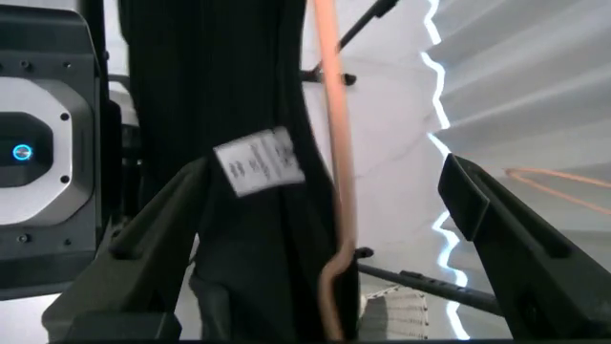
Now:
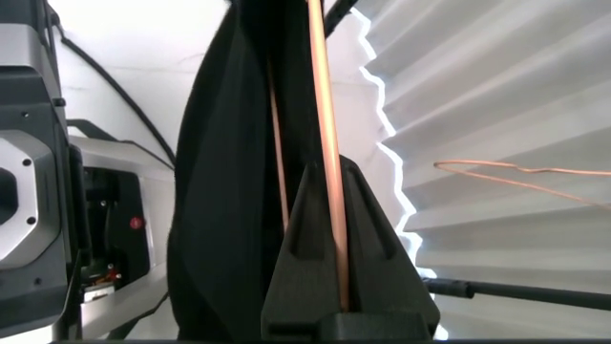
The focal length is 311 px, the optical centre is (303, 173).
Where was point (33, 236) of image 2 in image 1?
[66, 195]
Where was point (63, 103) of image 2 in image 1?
[106, 57]
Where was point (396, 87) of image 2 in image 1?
[458, 77]
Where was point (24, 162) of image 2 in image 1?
[62, 116]
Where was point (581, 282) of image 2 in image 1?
out of view
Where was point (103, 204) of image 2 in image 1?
[139, 162]
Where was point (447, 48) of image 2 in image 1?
[526, 36]
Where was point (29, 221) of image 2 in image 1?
[62, 179]
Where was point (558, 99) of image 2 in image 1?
out of view
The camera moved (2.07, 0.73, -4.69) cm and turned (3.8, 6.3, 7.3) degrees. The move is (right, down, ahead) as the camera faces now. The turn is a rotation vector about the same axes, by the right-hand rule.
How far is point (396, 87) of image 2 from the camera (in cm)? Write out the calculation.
Same point in image 1: (458, 77)
Lens distortion: small
Without the rotation = (458, 77) rotated by (-3.8, -6.3, -7.3) degrees = (404, 87)
Disparity in x = 404 - 396 = 8 px, too small to triangulate
Estimated depth ≈ 151.2 cm
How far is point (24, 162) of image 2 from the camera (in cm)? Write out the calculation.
Same point in image 1: (62, 116)
Lens distortion: small
Without the rotation = (62, 116) rotated by (-3.8, -6.3, -7.3) degrees = (-1, 169)
Disparity in x = -1 - 24 = -25 px
Pixels from centre = -1 - 303 = -304 px
Depth = (focal length * move right - pixels from centre * move ahead) / disparity = (311 * 2.07 - (-304) * (-4.69)) / (-25) = (643.77 - 1425.76) / (-25) = -781.99 / (-25) = 31.3 cm
